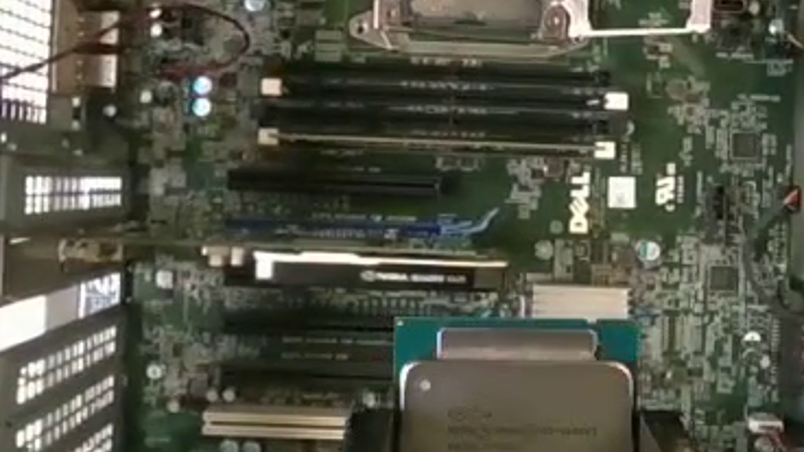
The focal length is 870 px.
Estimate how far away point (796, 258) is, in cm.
39.1
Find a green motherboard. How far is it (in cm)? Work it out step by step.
Location: (464, 60)
Opposite edges: (127, 123), (791, 123)
Span in the image = 791 - 127 = 664 px
Actual span ~ 28.9 cm
Depth = focal length * actual span / span in the image = 870 * 28.9 / 664 = 37.9 cm
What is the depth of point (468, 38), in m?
0.374
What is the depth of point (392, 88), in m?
0.371
